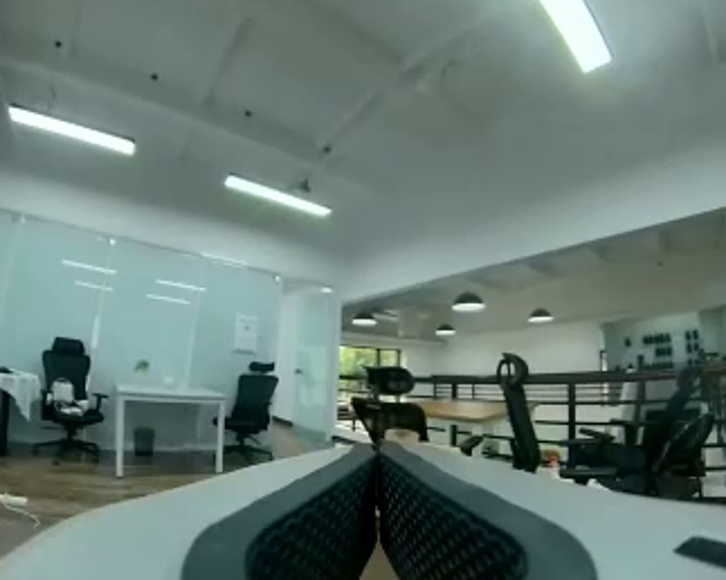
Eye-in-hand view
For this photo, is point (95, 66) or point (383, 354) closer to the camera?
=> point (95, 66)
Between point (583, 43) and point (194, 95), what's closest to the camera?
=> point (583, 43)
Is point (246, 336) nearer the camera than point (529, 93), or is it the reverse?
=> point (529, 93)
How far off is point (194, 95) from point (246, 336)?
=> 2.82 m
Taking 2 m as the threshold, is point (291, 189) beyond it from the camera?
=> yes
